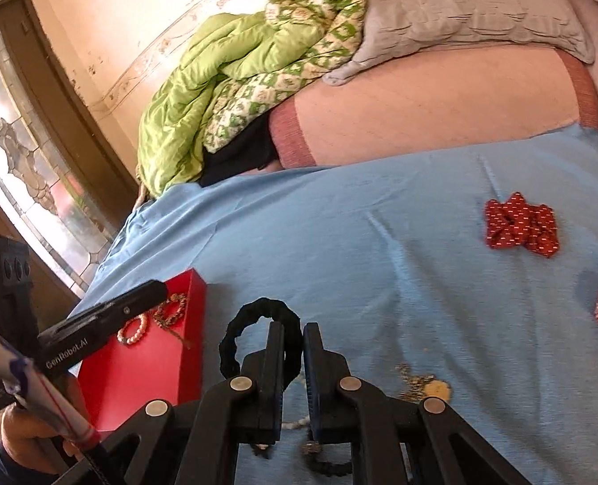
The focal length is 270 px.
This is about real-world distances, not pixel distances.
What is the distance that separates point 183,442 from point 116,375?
37.0cm

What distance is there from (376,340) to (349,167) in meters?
0.377

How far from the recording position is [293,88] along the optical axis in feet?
1.728

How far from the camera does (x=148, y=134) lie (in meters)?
0.706

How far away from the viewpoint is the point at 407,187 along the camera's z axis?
0.384 meters

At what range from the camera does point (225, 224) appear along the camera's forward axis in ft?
1.714

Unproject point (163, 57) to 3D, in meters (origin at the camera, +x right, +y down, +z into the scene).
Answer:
(-0.495, -0.707, 0.754)

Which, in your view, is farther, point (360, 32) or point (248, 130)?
point (248, 130)

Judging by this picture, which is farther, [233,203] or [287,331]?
[233,203]

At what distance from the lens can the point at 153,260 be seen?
1.676 feet

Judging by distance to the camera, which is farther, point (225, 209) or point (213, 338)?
point (225, 209)

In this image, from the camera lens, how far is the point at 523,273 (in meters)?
0.199

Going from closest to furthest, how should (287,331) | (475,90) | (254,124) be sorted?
(287,331) → (475,90) → (254,124)

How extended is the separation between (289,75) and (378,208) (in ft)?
1.177

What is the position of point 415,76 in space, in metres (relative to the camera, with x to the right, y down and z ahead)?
(0.224, -0.320, 0.417)

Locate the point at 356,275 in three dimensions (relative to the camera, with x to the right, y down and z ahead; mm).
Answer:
(64, 36, 295)

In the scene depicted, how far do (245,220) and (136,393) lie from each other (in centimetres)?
35.0

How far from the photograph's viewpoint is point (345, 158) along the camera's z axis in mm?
549

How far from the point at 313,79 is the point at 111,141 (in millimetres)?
1042

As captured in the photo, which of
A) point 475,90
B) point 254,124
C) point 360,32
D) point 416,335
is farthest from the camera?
point 254,124

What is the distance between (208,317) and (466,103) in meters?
0.571

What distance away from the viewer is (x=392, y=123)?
47.3 cm

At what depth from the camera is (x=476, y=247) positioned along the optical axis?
249 mm
